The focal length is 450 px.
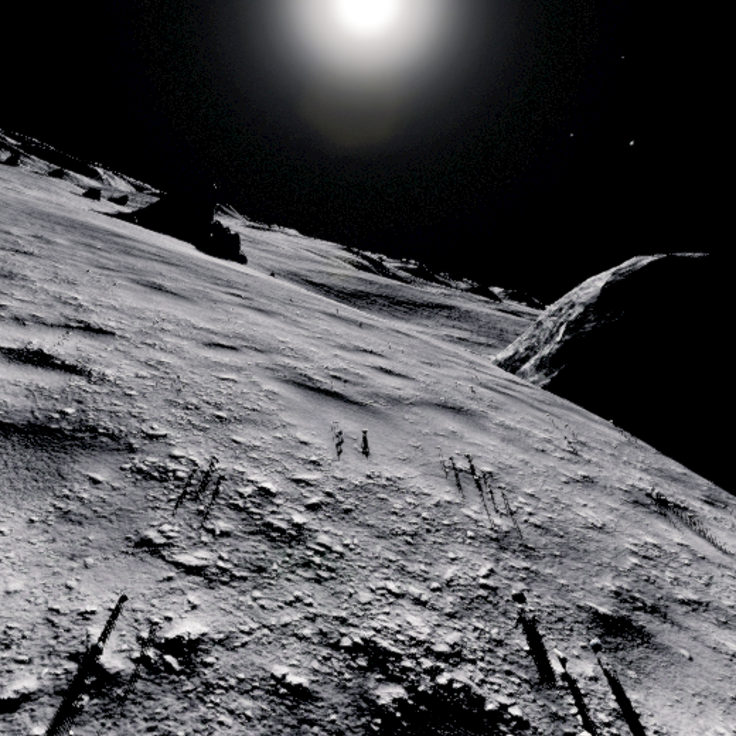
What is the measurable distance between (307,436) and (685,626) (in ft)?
7.98

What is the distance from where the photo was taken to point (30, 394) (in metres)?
2.63

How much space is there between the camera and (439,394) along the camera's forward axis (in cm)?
590

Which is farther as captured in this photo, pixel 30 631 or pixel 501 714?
pixel 501 714

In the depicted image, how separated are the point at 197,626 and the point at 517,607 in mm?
1526

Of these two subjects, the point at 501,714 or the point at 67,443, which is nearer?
the point at 501,714

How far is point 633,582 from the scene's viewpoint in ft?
9.73

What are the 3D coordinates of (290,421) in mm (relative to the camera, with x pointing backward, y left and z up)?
(-3542, 612, -408)

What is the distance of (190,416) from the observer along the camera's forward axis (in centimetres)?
305

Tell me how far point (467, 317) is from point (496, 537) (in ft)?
229

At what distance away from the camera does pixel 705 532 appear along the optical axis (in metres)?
4.22

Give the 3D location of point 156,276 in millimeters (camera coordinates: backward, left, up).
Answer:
(-8183, 4011, 1731)

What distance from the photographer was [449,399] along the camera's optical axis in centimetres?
578

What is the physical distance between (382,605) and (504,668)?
0.52 meters

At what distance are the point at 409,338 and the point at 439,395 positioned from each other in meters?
4.81

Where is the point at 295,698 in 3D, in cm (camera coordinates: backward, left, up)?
(-147, 23, -102)

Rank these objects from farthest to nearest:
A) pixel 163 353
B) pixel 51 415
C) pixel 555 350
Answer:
1. pixel 555 350
2. pixel 163 353
3. pixel 51 415

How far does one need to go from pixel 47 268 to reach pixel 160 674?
6627mm

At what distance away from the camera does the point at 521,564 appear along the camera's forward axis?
2.73 meters

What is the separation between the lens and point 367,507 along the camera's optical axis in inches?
107

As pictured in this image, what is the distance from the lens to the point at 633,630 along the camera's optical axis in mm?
2494

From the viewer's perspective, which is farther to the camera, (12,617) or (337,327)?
(337,327)

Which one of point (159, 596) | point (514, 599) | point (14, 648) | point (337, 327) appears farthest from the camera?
point (337, 327)
